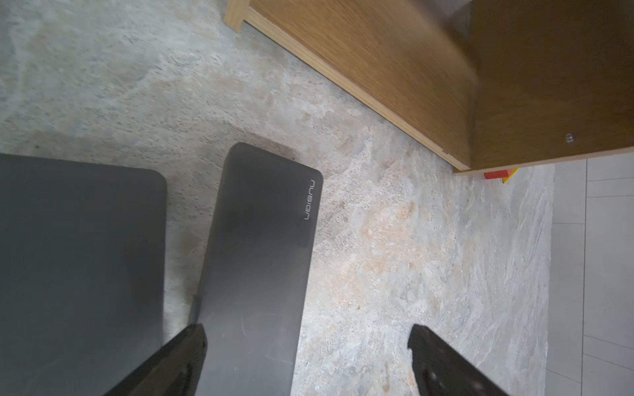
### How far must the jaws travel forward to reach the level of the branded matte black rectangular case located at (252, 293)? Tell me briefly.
Looks like 0.038 metres.

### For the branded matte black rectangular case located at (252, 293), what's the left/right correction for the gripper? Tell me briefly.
Approximately 0.035 metres left.

